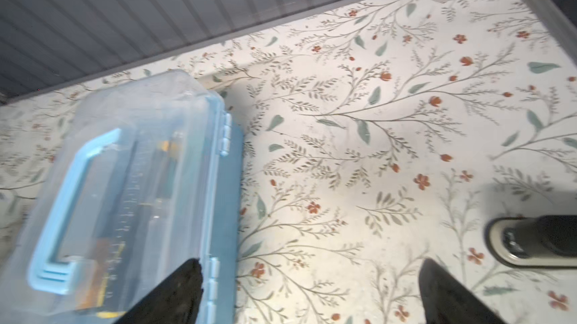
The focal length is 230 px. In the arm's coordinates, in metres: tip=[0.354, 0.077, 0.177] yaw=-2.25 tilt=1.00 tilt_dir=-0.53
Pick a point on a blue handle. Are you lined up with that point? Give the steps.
Blue handle: at (50, 276)
Spot straight below the gripper: (344, 276)
Gap right in the image ≈ -0.223 m
Gap up in the image ≈ 0.002 m
Image right, in the arm's axes = (cos(yaw), sin(yaw)) = (cos(-2.25), sin(-2.25)) = (-0.628, -0.778)
Image up, in the arm's axes = (-sin(yaw), cos(yaw)) = (0.778, -0.628)
Move = gap right · image right + gap up · image up = -0.223 · (-0.628, -0.778) + 0.002 · (0.778, -0.628) = (0.142, 0.172) m
Goal = tip + move = (0.354, 0.077) + (0.142, 0.172) = (0.496, 0.249) m
Length of the move = √(0.142² + 0.172²) = 0.223 m
Lined up (within 0.02 m)? 0.223 ≥ 0.02, so no
